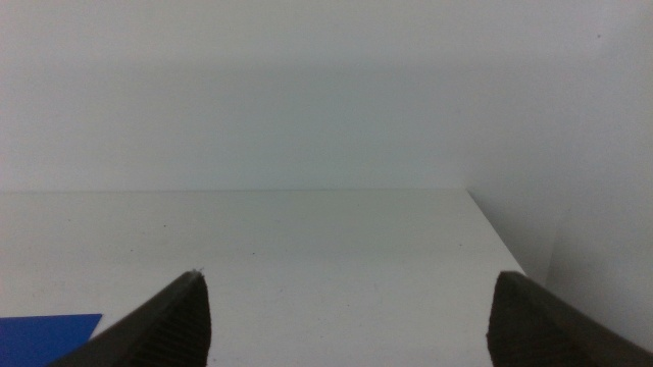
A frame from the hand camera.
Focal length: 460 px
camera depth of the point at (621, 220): 574 millimeters.
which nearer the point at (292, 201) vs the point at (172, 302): The point at (172, 302).
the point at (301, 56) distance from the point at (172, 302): 527 millimeters.
